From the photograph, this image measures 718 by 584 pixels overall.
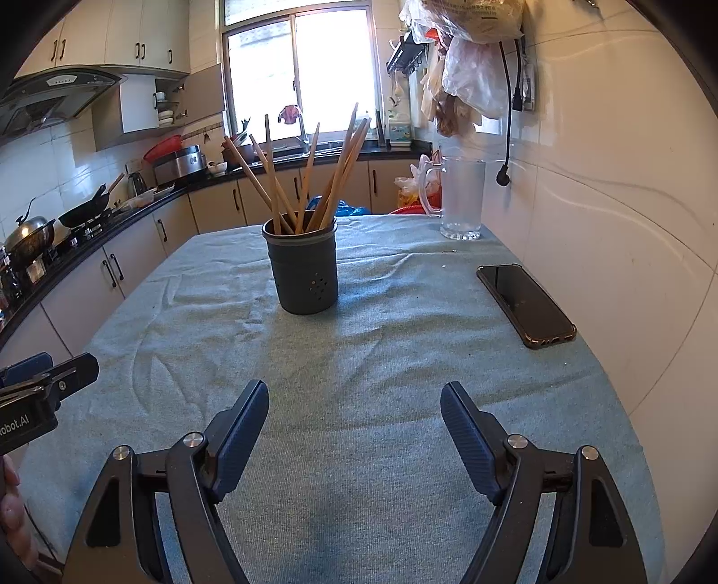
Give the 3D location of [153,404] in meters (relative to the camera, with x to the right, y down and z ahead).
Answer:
(-0.205, 0.096, 0.214)

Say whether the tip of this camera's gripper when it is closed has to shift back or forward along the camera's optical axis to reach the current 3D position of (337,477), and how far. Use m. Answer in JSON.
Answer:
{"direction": "forward", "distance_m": 0.038}

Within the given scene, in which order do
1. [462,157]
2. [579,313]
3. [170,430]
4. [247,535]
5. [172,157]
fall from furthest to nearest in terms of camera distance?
[172,157]
[462,157]
[579,313]
[170,430]
[247,535]

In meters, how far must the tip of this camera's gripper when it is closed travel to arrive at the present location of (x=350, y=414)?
0.094

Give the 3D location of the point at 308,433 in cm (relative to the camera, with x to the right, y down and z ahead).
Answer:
(-3.5, 9.6, 19.8)

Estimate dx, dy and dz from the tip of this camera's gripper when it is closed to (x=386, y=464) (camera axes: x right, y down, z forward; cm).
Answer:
(2.2, 7.3, 4.4)

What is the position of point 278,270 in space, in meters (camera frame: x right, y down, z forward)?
(-0.083, -0.044, 0.293)

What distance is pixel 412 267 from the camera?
39.5cm

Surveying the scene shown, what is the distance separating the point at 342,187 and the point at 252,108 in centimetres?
205.9

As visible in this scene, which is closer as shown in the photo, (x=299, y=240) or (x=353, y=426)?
(x=353, y=426)

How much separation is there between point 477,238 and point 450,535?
1.576 ft

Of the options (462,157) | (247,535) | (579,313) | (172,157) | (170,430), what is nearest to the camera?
(247,535)

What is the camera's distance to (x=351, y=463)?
0.576 ft

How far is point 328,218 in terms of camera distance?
27.9 centimetres

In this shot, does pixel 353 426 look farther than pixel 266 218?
No

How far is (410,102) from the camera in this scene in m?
1.360

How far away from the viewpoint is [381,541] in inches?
4.99

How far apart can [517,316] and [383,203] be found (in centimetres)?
130.2

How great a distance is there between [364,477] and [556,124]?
2.091 feet

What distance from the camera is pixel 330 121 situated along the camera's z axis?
1.661 metres

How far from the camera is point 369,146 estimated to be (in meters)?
1.657

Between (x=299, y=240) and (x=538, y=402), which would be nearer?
(x=538, y=402)

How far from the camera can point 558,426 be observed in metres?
0.171

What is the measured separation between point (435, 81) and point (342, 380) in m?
1.005

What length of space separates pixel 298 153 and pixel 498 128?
1.502m

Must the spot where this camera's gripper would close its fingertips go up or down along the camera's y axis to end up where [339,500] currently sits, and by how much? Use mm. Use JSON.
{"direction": "down", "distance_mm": 90}

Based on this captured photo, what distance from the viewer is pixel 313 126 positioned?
1681 millimetres
